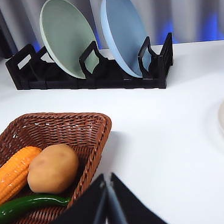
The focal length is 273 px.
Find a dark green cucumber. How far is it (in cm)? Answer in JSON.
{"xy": [8, 213], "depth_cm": 36.5}
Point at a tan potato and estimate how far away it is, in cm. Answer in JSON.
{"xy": [53, 168], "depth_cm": 38.1}
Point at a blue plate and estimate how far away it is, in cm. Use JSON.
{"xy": [122, 32], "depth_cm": 61.5}
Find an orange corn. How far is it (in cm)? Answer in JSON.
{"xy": [6, 180], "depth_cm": 39.8}
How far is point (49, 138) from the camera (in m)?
0.508
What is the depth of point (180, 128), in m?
0.496
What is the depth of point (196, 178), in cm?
40.5
